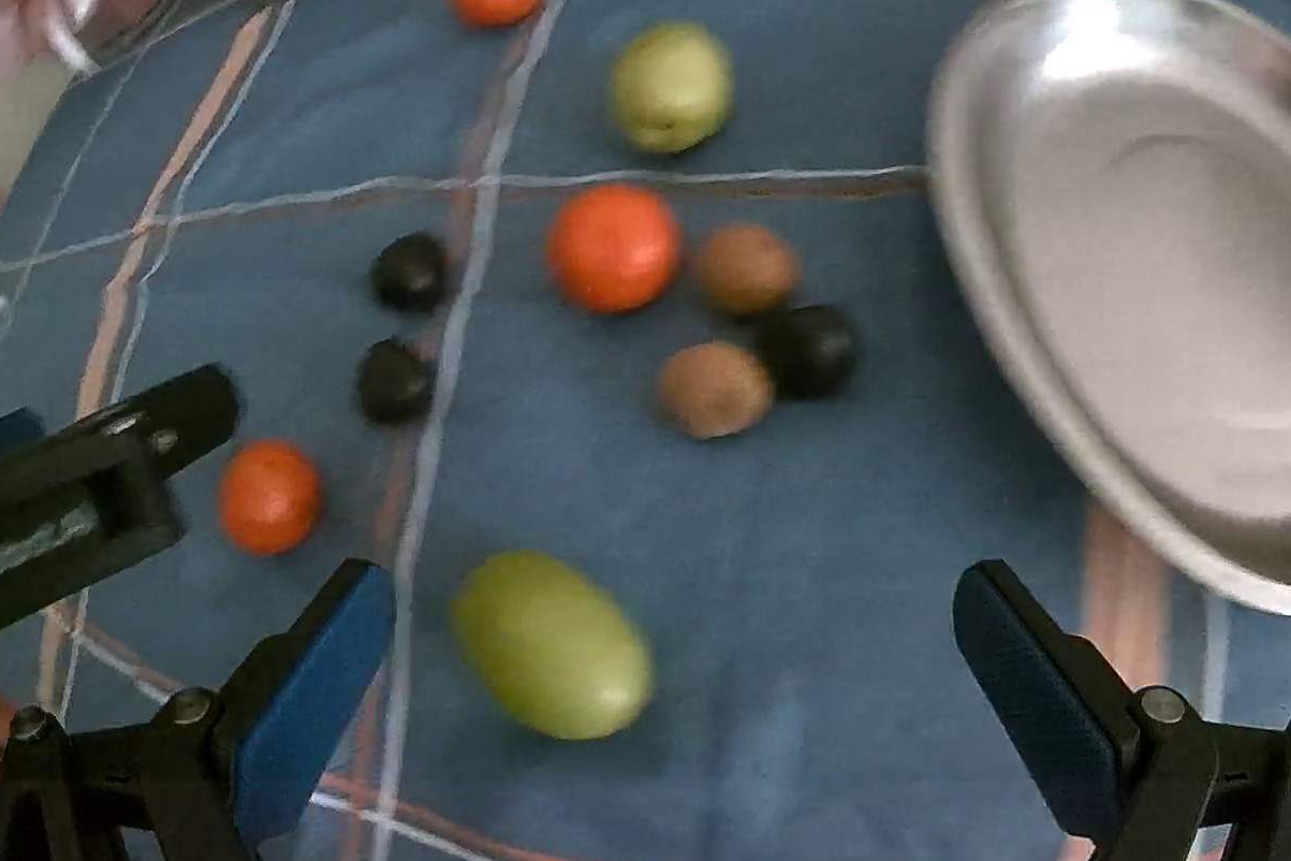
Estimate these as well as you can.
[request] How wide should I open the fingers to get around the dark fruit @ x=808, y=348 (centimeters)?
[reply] 2.4 centimeters
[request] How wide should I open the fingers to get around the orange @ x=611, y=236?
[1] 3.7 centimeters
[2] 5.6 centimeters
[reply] 1
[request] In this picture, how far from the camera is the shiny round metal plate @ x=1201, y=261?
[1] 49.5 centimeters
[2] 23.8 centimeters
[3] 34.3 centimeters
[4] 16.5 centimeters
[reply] 4
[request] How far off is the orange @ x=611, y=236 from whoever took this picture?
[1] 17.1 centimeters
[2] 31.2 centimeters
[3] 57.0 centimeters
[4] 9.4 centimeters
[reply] 1
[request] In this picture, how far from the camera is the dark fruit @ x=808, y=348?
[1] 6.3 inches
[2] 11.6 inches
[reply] 1
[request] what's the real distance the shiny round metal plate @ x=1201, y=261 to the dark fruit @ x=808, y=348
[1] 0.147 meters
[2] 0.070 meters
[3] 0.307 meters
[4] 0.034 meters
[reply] 1
